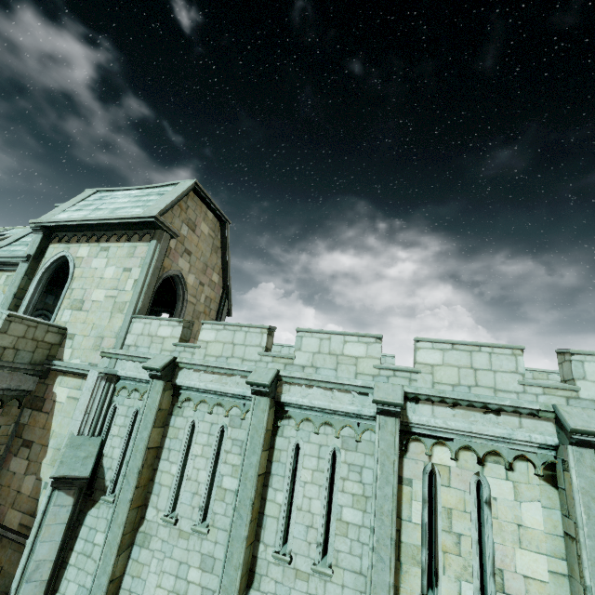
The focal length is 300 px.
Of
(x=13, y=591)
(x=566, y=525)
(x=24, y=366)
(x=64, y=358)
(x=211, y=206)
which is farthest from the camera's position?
(x=211, y=206)

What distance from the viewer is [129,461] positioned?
827 centimetres

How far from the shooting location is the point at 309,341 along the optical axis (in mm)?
8406

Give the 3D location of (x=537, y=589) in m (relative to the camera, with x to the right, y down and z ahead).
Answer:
(4.60, 5.60, 5.70)

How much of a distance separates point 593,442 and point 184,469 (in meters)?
9.58

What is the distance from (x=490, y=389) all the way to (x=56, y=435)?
12805 millimetres

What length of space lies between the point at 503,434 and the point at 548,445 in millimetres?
830

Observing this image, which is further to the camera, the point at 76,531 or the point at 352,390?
the point at 76,531

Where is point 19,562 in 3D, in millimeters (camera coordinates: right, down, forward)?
(-7948, 7577, 8492)

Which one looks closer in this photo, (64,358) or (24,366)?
(24,366)

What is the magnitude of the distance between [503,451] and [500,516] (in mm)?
1266

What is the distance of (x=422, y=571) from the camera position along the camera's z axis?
6.21 m

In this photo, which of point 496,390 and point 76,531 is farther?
point 76,531

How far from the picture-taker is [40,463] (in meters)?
9.45

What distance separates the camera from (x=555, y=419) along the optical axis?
6293 millimetres

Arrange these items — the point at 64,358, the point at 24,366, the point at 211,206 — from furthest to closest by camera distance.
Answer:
the point at 211,206
the point at 64,358
the point at 24,366

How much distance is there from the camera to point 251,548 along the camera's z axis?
7.12 metres

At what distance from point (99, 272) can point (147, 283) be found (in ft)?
8.19

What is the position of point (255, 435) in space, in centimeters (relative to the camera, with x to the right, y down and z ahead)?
(-108, 352, 758)

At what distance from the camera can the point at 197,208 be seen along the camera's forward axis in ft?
46.2

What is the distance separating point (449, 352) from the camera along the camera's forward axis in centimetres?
732

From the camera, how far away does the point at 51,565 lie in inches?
310

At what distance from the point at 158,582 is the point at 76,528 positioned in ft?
10.2
